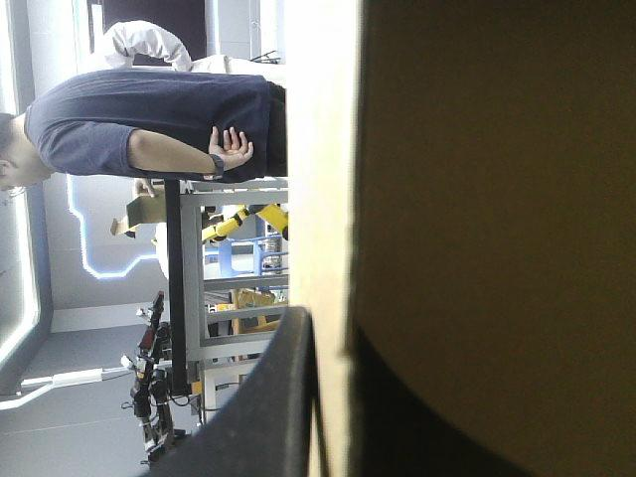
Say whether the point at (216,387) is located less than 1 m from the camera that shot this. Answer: No.
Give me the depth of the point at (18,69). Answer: 4.553 m.
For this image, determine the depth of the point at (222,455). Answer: 0.063 m.
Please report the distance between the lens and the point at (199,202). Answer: 1.724 m.
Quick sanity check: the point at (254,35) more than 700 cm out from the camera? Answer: No.
